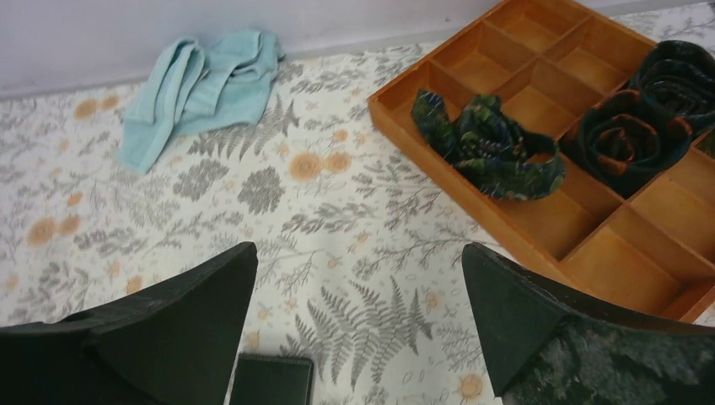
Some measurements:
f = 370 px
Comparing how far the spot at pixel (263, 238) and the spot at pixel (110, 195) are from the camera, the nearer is the spot at pixel (263, 238).
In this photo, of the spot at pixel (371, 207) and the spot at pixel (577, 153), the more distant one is the spot at pixel (371, 207).
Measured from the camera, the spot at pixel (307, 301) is 0.37 meters away.
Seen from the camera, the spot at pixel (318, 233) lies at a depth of 0.40 meters.
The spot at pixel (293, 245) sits 0.40 meters from the camera.
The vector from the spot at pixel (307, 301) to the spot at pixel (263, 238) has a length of 0.09 meters.
